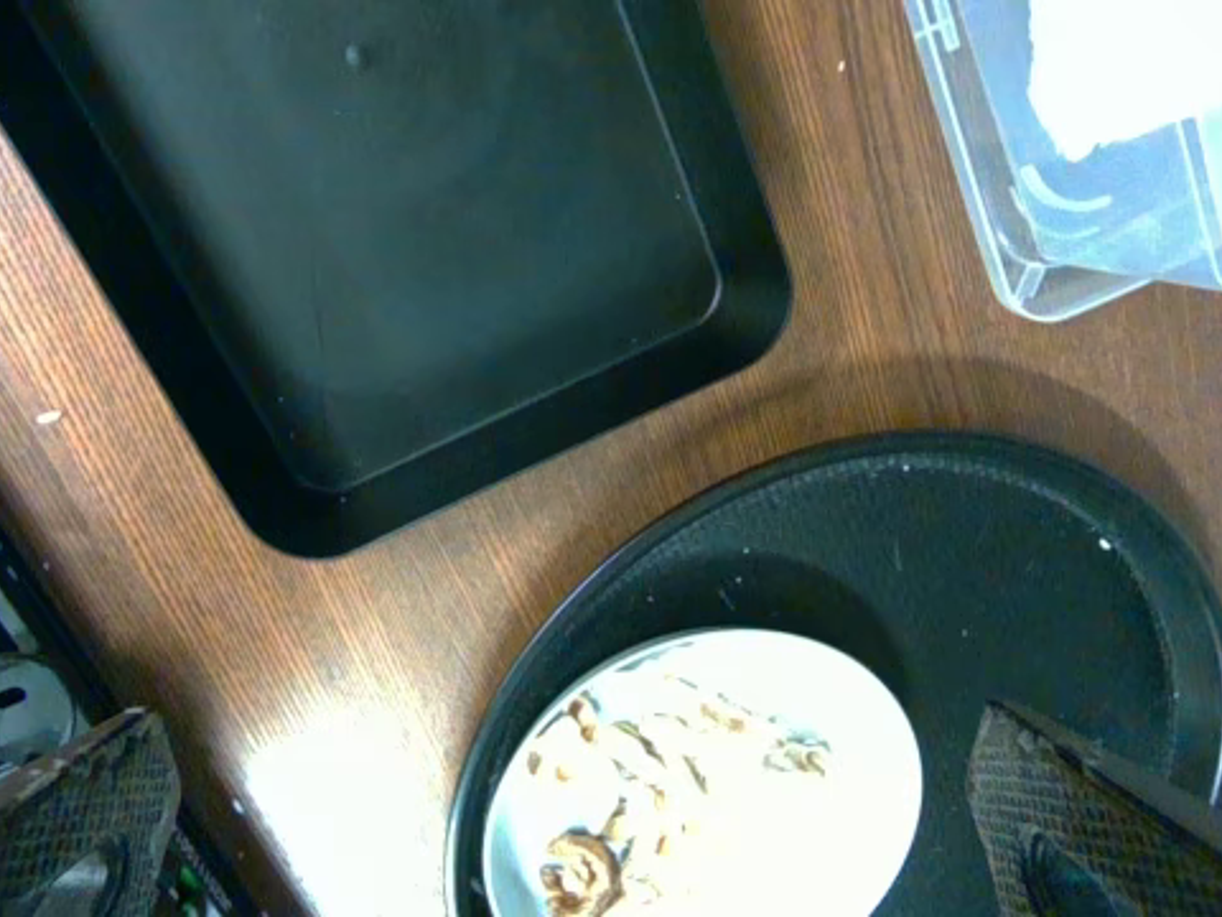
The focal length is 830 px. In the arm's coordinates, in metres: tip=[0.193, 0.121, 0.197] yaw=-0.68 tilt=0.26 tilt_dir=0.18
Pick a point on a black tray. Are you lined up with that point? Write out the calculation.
Black tray: at (406, 199)
Going straight down, the gripper lands at: (476, 405)
Error right in the picture ≈ -0.022 m
Error up in the picture ≈ 0.070 m
Picture right, in the arm's axes = (cos(yaw), sin(yaw)) = (cos(-0.68), sin(-0.68)) = (0.778, -0.629)
Picture up, in the arm's axes = (-sin(yaw), cos(yaw)) = (0.629, 0.778)
Move = error right × picture right + error up × picture up = -0.022 × (0.778, -0.629) + 0.070 × (0.629, 0.778) = (0.027, 0.068) m
Goal = tip + move = (0.193, 0.121) + (0.027, 0.068) = (0.220, 0.189) m
Length of the move = √(0.027² + 0.068²) = 0.073 m
Lined up (within 0.02 m)? 0.073 ≥ 0.02, so no
